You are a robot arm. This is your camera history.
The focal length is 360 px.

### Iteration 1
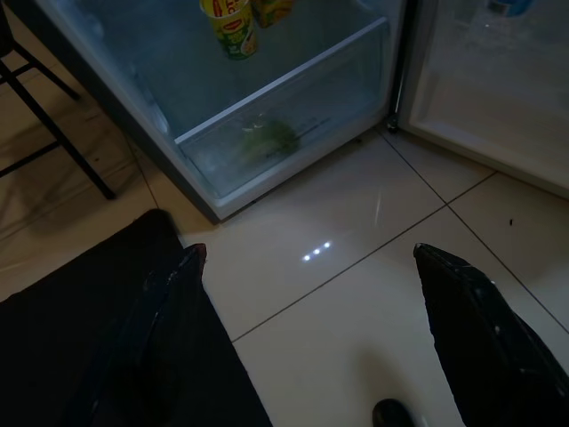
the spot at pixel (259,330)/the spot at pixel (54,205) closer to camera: The spot at pixel (259,330).
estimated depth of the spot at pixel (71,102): 100 centimeters.

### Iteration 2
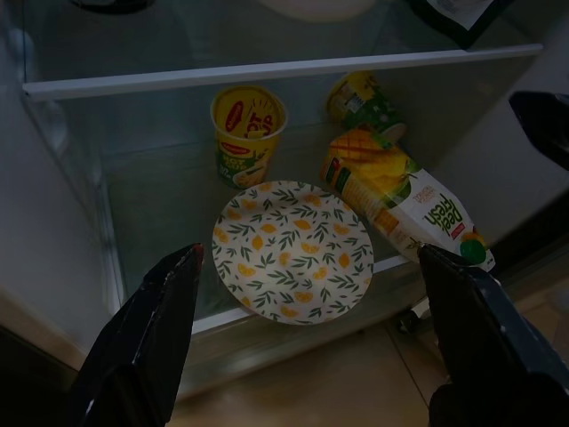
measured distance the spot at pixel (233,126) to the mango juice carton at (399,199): 17 centimeters.
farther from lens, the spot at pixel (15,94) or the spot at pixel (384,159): The spot at pixel (384,159).
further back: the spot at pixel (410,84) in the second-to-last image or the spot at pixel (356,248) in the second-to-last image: The spot at pixel (356,248) in the second-to-last image.
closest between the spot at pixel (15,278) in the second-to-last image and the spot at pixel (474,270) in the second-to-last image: The spot at pixel (474,270) in the second-to-last image.
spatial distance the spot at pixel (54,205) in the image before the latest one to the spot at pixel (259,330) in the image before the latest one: 62 centimeters.
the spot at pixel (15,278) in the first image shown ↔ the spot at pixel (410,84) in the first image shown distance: 93 centimeters.
